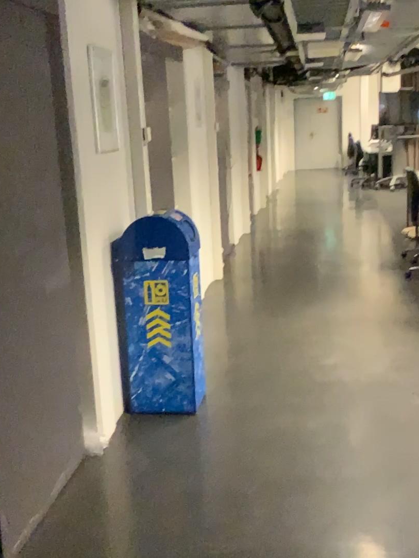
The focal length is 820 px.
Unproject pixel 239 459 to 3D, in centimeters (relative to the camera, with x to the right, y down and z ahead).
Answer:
(14, 84, 378)

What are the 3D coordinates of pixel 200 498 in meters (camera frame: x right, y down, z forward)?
(-0.04, 0.92, 3.42)

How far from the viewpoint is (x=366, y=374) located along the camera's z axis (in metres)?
4.87

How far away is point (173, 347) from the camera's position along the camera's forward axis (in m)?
4.38

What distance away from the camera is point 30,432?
324cm

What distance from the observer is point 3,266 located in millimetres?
2980

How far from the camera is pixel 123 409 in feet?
14.7

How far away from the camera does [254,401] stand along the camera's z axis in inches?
177

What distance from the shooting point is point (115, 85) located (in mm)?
4578

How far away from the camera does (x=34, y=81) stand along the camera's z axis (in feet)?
11.1

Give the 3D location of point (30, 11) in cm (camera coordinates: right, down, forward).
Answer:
(-72, -107, 333)

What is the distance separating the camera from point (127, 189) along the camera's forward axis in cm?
470
